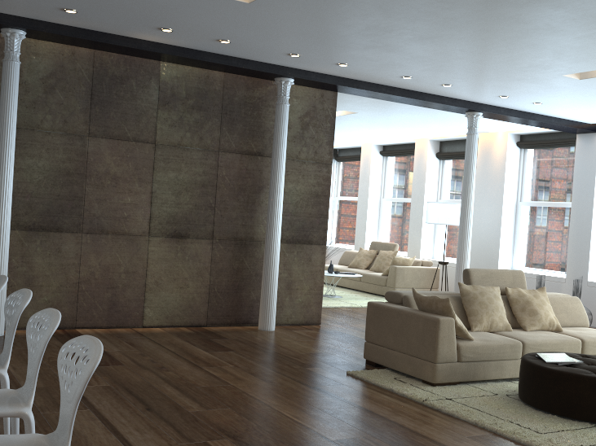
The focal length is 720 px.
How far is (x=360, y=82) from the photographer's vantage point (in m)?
8.60

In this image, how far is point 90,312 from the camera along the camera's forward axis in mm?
7530

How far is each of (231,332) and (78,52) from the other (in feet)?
11.1

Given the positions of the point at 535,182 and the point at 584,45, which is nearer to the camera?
the point at 584,45

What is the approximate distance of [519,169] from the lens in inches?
493

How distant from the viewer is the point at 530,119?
396 inches

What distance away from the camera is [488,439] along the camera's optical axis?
463 centimetres

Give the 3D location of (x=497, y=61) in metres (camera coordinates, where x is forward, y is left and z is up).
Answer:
(7.14, -1.96, 1.59)

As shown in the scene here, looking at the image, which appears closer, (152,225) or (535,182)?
(152,225)

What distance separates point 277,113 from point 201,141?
3.04 feet

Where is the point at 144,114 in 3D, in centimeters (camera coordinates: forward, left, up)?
(773, 164, 117)

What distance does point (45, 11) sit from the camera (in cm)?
642

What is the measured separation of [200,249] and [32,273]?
71.7 inches

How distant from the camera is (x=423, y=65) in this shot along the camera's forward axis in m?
7.55

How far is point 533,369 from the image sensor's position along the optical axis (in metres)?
5.46

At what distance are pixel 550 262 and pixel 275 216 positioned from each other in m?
5.71

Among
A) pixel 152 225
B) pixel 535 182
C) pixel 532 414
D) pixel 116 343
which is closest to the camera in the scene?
pixel 532 414

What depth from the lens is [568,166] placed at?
1170 cm

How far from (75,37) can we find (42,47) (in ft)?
1.60

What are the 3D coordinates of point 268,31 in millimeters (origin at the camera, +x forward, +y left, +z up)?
(6572, 268, 1746)

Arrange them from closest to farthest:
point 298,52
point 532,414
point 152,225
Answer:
point 532,414 < point 298,52 < point 152,225

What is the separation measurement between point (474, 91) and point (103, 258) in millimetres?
4777

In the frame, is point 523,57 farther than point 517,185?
No
